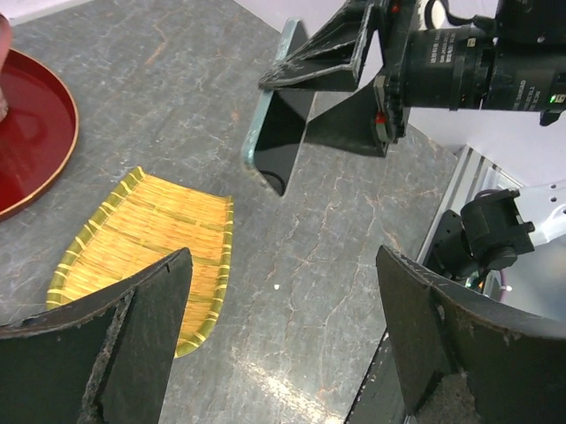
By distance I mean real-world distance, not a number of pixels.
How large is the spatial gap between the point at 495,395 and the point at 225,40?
27.96 inches

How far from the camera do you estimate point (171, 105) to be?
53.5cm

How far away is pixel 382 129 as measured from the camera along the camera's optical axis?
10.87 inches

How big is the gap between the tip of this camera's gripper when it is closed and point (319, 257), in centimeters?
33.8

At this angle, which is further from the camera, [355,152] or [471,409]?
[355,152]

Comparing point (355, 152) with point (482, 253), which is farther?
point (482, 253)

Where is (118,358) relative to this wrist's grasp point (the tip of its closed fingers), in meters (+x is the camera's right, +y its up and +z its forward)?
(-0.040, -0.017, -0.064)

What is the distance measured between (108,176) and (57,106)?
0.417 feet

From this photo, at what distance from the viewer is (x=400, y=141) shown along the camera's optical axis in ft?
2.180

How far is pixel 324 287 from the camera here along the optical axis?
460 millimetres

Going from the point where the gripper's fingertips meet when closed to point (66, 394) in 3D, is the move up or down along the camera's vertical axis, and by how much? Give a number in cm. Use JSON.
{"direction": "down", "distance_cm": 1.6}

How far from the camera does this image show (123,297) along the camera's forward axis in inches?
3.64

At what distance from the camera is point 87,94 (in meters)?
0.497

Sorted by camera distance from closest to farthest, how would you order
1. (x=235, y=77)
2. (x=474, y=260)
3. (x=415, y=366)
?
1. (x=415, y=366)
2. (x=474, y=260)
3. (x=235, y=77)

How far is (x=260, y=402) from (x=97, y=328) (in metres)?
0.342

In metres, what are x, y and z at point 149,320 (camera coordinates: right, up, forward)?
(-0.042, -0.033, 0.105)

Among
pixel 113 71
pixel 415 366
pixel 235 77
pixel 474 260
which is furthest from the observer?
pixel 235 77

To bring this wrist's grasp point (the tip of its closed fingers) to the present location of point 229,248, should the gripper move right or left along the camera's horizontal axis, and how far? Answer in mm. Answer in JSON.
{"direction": "left", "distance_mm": 67}

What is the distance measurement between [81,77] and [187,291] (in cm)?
50.8

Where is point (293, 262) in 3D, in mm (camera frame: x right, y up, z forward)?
(7, -66, 465)

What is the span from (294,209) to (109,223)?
0.244 meters

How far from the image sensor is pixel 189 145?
508mm

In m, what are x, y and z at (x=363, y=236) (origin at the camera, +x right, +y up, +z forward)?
(0.114, -0.035, 0.523)

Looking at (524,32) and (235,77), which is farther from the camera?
(235,77)

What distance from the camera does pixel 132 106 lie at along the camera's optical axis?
20.11 inches

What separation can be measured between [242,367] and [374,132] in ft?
0.928

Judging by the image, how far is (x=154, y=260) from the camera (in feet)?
1.319
